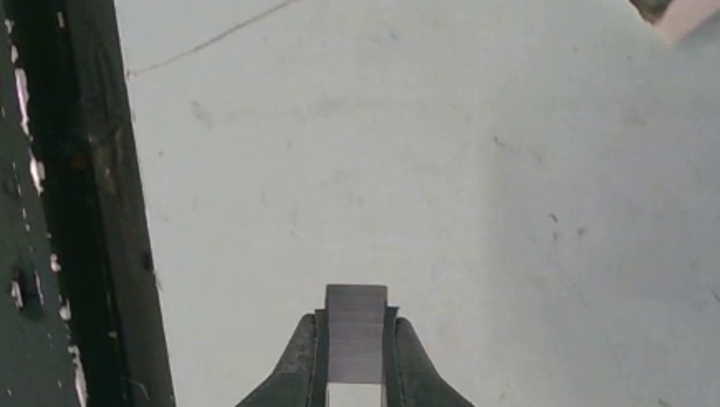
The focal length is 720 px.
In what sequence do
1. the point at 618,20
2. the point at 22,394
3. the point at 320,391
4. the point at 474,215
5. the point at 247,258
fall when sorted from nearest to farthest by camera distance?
1. the point at 320,391
2. the point at 618,20
3. the point at 474,215
4. the point at 247,258
5. the point at 22,394

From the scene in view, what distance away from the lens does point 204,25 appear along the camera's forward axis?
8.26 inches

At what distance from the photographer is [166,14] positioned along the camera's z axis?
0.212m

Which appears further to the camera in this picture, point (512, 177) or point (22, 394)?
point (22, 394)

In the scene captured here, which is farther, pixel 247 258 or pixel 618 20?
pixel 247 258

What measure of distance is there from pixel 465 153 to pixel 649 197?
0.051m

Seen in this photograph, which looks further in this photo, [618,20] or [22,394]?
[22,394]

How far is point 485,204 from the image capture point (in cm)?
20.3

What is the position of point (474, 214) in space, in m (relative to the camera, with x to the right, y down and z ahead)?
(0.033, 0.003, 0.204)

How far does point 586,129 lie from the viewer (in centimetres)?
19.2

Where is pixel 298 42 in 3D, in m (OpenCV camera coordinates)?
(-0.017, -0.045, 0.205)

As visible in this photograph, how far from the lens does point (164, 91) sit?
21.8cm

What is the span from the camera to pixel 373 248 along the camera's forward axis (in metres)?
0.214

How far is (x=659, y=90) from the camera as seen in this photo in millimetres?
185

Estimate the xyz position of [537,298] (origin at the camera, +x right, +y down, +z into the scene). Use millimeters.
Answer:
(51, 28, 206)

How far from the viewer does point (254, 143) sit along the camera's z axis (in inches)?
8.46

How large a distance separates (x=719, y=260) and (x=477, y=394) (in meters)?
0.080

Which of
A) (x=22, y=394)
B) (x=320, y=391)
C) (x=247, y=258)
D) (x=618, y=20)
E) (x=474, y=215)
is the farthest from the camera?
(x=22, y=394)

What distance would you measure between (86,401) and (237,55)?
13.7 centimetres

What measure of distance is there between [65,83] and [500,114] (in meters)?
0.139

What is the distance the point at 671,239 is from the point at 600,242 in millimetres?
19

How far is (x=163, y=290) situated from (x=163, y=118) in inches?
2.25

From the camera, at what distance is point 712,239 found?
7.50 inches
